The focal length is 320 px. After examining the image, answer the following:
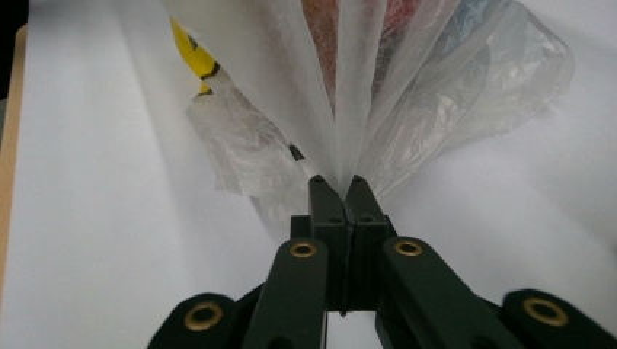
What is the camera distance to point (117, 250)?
0.492ft

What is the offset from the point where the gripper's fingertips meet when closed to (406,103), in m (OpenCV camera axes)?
(0.034, -0.037, 0.024)

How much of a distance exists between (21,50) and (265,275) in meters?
0.30

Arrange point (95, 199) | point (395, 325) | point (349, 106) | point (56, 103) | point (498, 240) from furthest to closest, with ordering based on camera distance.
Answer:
1. point (56, 103)
2. point (95, 199)
3. point (498, 240)
4. point (349, 106)
5. point (395, 325)

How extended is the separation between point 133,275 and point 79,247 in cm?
3.4

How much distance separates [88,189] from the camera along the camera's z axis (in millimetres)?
172

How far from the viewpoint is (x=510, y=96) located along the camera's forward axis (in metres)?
0.17

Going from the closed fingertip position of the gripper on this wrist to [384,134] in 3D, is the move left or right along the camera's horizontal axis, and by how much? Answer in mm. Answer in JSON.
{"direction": "right", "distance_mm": 24}

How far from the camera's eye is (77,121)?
0.671 ft

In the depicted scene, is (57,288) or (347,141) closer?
(347,141)

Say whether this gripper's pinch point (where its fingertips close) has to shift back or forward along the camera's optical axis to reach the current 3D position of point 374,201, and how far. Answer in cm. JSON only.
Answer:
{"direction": "back", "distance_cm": 2.4}

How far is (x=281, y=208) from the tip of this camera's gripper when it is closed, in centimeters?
4.1

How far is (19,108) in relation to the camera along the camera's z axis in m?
0.22

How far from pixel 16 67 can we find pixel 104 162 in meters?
0.16

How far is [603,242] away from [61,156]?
0.931ft

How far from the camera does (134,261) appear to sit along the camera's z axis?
14.7 cm

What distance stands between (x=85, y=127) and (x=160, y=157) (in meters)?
0.06

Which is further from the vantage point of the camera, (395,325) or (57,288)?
(57,288)

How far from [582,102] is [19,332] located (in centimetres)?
30.8

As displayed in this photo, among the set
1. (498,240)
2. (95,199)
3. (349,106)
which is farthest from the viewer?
(95,199)

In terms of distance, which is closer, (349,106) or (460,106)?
(349,106)

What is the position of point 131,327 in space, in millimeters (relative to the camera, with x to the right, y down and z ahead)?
(-73, 63, 130)

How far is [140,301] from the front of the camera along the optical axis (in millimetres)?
136

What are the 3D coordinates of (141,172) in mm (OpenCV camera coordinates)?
(-93, -1, 177)

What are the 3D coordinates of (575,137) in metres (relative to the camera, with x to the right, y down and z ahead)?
(0.147, -0.021, 0.172)

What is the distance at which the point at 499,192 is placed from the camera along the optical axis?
0.15 m

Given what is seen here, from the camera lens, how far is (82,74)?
23.4cm
